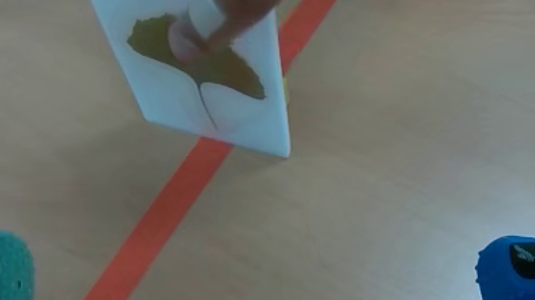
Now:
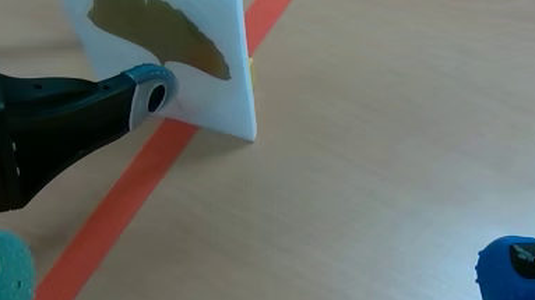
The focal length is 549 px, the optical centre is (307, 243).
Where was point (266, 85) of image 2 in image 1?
[299, 102]
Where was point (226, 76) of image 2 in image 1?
[261, 95]
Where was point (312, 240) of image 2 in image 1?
[346, 254]
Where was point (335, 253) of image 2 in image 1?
[370, 267]
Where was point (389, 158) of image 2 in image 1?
[422, 171]
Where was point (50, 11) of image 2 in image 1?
[91, 37]
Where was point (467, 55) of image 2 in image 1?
[499, 67]
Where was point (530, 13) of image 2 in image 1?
out of view
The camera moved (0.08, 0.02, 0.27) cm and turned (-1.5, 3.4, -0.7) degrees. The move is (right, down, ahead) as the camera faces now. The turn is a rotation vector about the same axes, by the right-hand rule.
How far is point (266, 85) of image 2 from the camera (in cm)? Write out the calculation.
Same point in image 1: (299, 102)
Lens distortion: small
Corrected for the turn = (299, 102) rotated by (1.5, -3.4, 0.7) degrees = (268, 86)
Shift in x = 268 - 266 = 2 px, too small to triangulate
Depth ≈ 31.2 cm
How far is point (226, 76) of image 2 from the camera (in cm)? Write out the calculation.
Same point in image 1: (261, 95)
Lens distortion: small
Corrected for the turn = (261, 95) rotated by (1.5, -3.4, 0.7) degrees = (229, 78)
Shift in x = 229 - 226 = 3 px, too small to triangulate
Depth ≈ 25.2 cm
